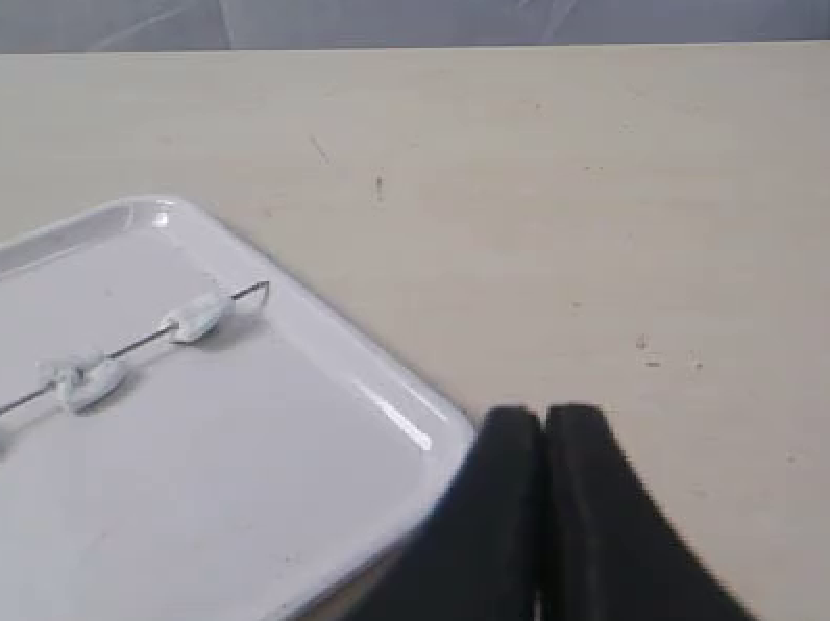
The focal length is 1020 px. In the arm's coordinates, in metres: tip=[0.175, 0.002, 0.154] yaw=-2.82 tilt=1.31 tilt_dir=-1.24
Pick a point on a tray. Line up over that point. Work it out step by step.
Tray: pixel (128, 542)
Going straight down, the gripper lands: below the picture
Offset right in the picture: about -0.140 m
Offset up in the picture: about 0.131 m
Picture right, in the arm's axes = (cos(yaw), sin(yaw)) = (cos(-2.82), sin(-2.82)) = (-0.949, -0.316)
Picture up, in the arm's axes = (-sin(yaw), cos(yaw)) = (0.316, -0.949)
Move = offset right * picture right + offset up * picture up = -0.140 * (-0.949, -0.316) + 0.131 * (0.316, -0.949) = (0.174, -0.080) m
Target = tip + move = (0.175, 0.002) + (0.174, -0.080) = (0.349, -0.078) m
Distance to move = sqrt(0.174^2 + (-0.080)^2) = 0.192 m
Lined up before moving (within 0.02 m)? 0.192 >= 0.02, so no
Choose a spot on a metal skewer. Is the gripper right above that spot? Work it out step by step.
Metal skewer: pixel (257, 286)
Going straight down, the gripper lands: below the picture
Offset right in the picture: about -0.129 m
Offset up in the picture: about 0.265 m
Picture right, in the arm's axes = (cos(yaw), sin(yaw)) = (cos(-2.82), sin(-2.82)) = (-0.949, -0.316)
Picture up, in the arm's axes = (-sin(yaw), cos(yaw)) = (0.316, -0.949)
Move = offset right * picture right + offset up * picture up = -0.129 * (-0.949, -0.316) + 0.265 * (0.316, -0.949) = (0.206, -0.211) m
Target = tip + move = (0.175, 0.002) + (0.206, -0.211) = (0.381, -0.209) m
Distance to move = sqrt(0.206^2 + (-0.211)^2) = 0.295 m
Lined up (within 0.02 m)? 0.295 >= 0.02, so no
